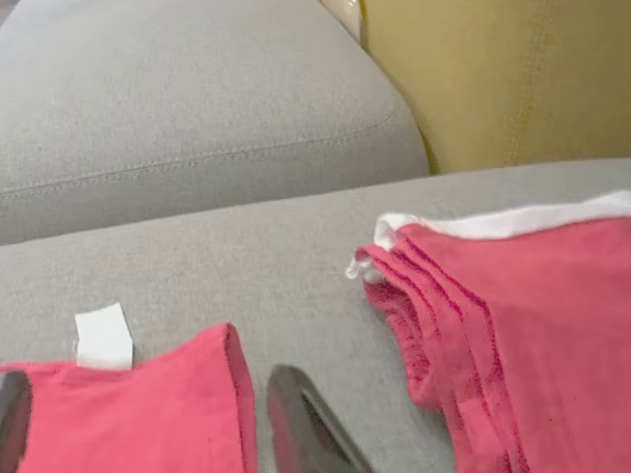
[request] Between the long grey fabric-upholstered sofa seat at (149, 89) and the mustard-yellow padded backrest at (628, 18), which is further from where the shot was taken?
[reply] The long grey fabric-upholstered sofa seat.
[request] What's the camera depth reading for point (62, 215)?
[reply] 53.7 cm.
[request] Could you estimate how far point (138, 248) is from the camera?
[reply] 36.4 cm.
